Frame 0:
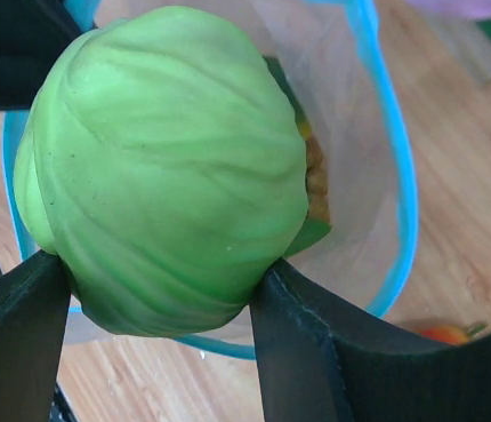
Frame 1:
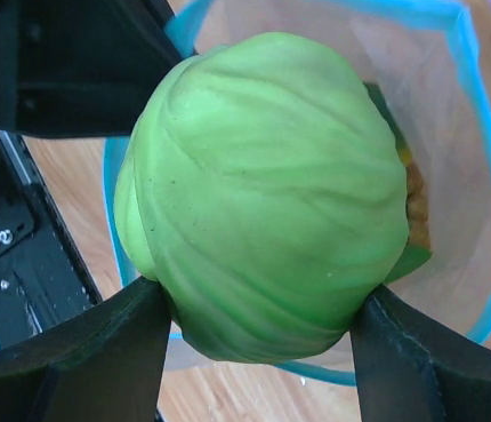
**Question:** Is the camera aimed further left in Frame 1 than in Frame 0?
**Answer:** Yes.

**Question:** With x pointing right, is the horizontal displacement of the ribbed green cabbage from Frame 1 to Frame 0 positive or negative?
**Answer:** Negative.

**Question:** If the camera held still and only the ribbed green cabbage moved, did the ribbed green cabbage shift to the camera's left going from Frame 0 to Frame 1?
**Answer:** No.

